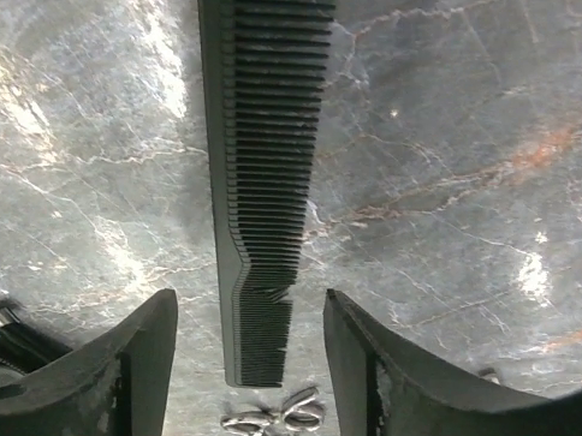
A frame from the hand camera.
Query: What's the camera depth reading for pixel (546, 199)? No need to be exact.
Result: 14 cm.
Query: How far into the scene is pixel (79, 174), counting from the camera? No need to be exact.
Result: 14 cm.
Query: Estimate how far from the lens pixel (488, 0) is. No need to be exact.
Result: 10 cm.
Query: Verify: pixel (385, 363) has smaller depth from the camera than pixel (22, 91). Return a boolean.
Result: True
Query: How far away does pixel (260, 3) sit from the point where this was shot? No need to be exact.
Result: 10 cm.
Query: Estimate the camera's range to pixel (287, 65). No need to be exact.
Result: 11 cm.
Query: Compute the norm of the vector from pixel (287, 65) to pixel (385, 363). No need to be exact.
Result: 7 cm.
